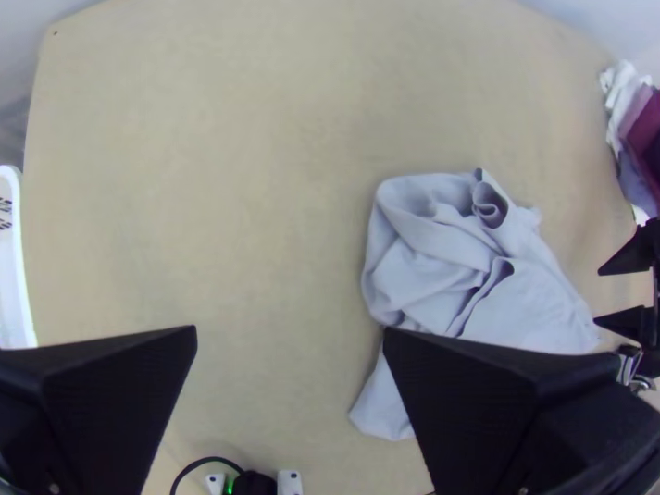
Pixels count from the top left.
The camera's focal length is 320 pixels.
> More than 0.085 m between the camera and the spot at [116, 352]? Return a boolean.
False
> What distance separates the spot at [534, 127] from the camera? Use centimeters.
Maybe 36.8 cm.
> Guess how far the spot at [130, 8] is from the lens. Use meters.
Its depth is about 0.276 m.
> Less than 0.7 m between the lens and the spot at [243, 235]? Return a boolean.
True
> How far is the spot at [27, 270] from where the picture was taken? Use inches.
Approximately 10.2 in.
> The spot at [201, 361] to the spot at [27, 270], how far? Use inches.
10.1 in or so.
